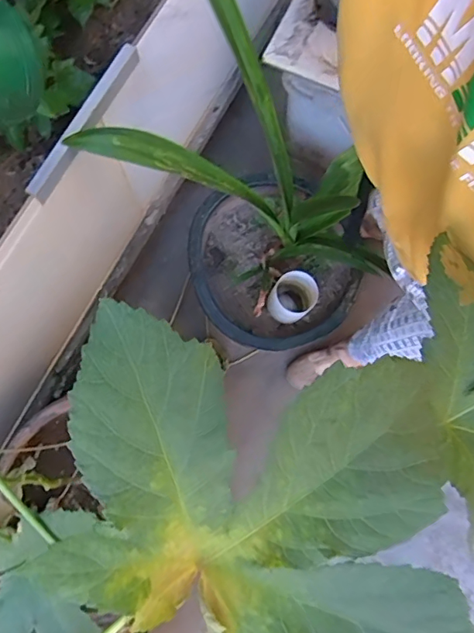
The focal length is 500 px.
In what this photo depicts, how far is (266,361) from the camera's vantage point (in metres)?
1.344

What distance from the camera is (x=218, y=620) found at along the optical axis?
0.218 metres

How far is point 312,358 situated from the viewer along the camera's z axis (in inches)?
51.78

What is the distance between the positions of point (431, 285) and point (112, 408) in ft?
0.640

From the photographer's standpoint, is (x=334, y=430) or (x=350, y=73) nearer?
(x=334, y=430)

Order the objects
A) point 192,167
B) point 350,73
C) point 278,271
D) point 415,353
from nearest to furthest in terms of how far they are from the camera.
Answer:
point 350,73 < point 415,353 < point 192,167 < point 278,271

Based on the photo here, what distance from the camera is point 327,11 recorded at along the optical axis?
1116 mm

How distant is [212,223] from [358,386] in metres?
1.105

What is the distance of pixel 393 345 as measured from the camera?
801 millimetres

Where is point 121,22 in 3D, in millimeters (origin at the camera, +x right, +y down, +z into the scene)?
(-233, -591, 998)

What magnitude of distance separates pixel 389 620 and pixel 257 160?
1594 millimetres

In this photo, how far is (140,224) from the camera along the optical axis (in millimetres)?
1228

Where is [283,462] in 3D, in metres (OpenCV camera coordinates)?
(0.020, 0.062, 0.210)

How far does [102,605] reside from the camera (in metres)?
0.196

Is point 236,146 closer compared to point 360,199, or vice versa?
point 360,199

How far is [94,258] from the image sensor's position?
1.140 m

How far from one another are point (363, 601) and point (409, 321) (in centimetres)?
57.0

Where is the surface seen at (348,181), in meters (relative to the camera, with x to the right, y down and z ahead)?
(0.213, -0.259, 0.950)

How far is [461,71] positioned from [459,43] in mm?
13

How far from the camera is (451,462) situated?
0.289 meters

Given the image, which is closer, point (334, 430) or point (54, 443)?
point (334, 430)

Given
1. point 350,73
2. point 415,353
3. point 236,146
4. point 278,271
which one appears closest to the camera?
point 350,73
